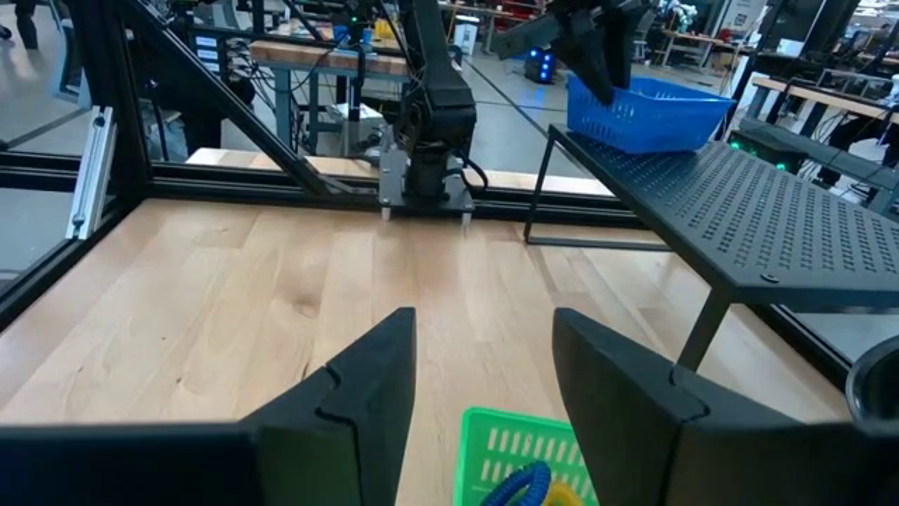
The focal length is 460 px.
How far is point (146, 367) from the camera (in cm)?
33.9
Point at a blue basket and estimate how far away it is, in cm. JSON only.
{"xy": [663, 117], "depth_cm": 42.8}
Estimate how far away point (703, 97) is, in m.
0.492
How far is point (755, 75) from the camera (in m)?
3.387
